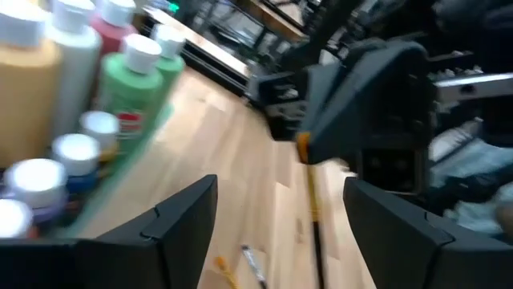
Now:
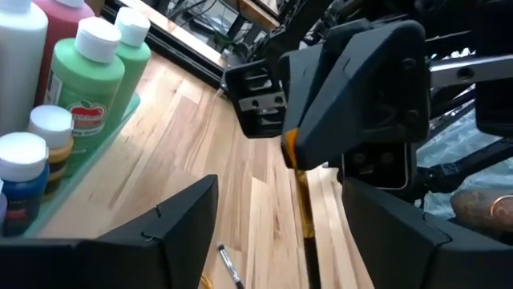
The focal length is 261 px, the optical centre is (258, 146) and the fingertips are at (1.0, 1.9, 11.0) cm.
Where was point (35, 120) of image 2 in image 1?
[88, 123]
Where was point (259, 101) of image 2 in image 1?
[285, 108]
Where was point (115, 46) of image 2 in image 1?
[155, 59]
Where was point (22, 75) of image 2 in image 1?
[77, 86]
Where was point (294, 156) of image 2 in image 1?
[306, 154]
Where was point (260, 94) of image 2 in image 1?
[286, 102]
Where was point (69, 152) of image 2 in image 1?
[114, 153]
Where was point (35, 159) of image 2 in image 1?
[88, 156]
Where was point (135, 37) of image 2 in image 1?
[171, 50]
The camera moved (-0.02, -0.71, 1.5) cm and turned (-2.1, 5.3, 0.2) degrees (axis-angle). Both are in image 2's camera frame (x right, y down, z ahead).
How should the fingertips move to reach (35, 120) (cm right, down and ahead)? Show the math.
Match in image 1: (88, 123)
Lens distortion: small, but the point shifts too little to triangulate reliably
Depth by eye ≈ 18.4 cm
Right of the camera ≈ -15.9 cm
Down from the camera ≈ -1.9 cm
Offset = (right, down, depth) - fingertips = (-15.9, -1.9, 18.4) - (1.0, 1.9, 11.0) = (-16.9, -3.8, 7.4) cm
Between the fingers? no
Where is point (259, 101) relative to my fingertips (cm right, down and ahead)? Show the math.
Match in image 1: (285, 108)
Lens distortion: small
Corrected for the turn = (285, 108) rotated by (2.1, -5.3, -0.2) degrees = (261, 98)
Disparity in y = 98 - 101 = -3 px, too small to triangulate
Depth by eye ≈ 18.8 cm
Right of the camera = (x - centre x) * depth / focal length = (259 - 258) * 18.8 / 261 = 0.1 cm
Down from the camera = (y - centre y) * depth / focal length = (101 - 146) * 18.8 / 261 = -3.2 cm
Offset = (right, down, depth) - fingertips = (0.1, -3.2, 18.8) - (1.0, 1.9, 11.0) = (-0.9, -5.1, 7.8) cm
Between the fingers? no
